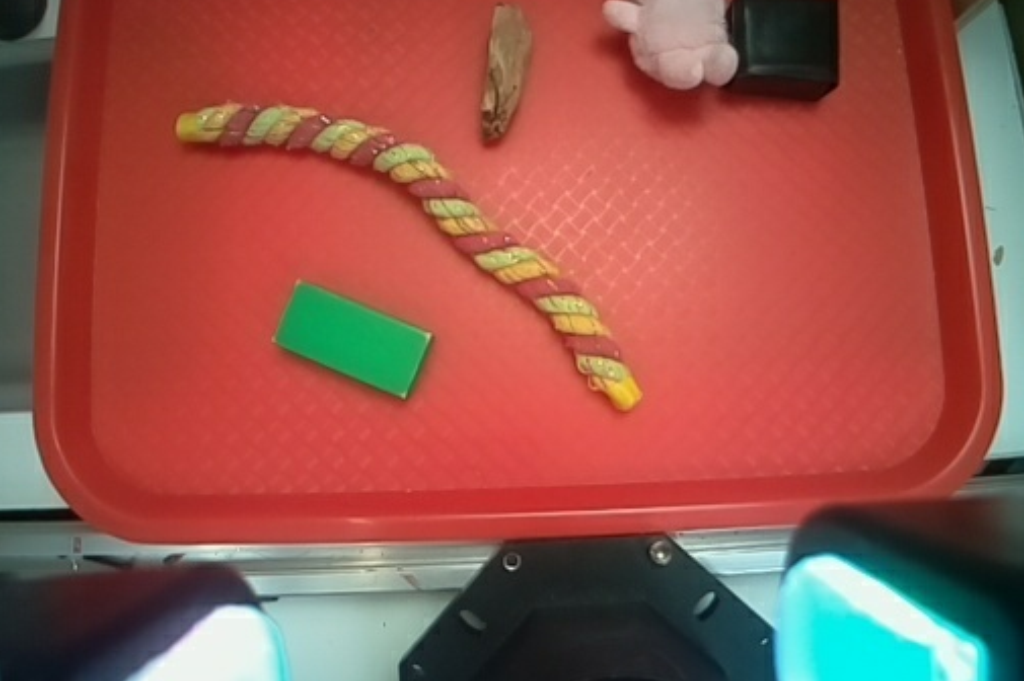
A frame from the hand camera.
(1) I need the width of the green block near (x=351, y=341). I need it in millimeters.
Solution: 30 mm
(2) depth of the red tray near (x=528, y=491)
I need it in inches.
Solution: 11.0 in
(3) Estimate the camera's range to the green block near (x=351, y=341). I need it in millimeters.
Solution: 271 mm
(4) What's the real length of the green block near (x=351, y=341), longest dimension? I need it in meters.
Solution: 0.061 m
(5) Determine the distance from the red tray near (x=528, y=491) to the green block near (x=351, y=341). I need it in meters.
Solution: 0.095 m
